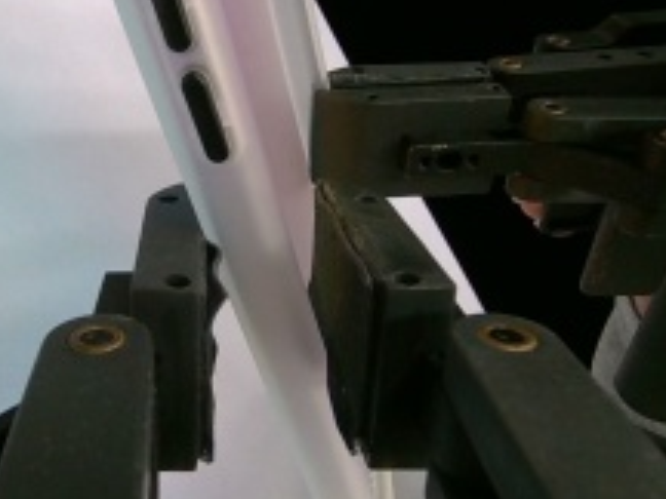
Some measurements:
The distance separating the surface at (396,103) and the surface at (257,186) is roughly 54 millimetres.
The surface at (396,103) appears at a camera distance of 139 millimetres.
The camera is separated from the surface at (78,29) by 245 millimetres.
Measured in 3D, the distance from the surface at (319,380) to the surface at (208,358) is 27 millimetres.
From the lens, the surface at (208,358) is about 88 millimetres away.
Looking through the camera, the surface at (257,186) is about 95 millimetres away.
The surface at (319,380) has a depth from the camera of 111 millimetres.
